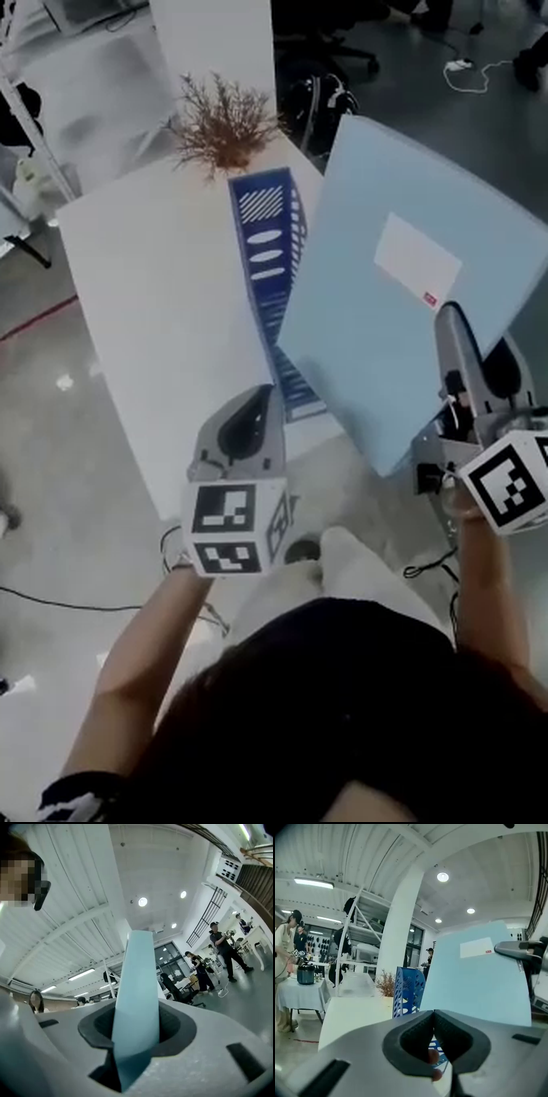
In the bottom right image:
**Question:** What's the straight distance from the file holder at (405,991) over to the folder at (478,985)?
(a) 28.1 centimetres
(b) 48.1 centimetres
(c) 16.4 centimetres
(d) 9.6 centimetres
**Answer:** a

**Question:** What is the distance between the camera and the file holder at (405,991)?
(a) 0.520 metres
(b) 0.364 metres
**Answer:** b

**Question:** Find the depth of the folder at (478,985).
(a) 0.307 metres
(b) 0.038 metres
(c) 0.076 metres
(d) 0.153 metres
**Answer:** d

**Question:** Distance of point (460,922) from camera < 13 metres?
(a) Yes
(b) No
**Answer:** a

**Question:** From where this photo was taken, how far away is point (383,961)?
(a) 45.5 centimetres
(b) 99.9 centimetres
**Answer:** b

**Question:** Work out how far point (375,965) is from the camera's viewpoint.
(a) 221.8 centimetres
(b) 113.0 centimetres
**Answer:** b

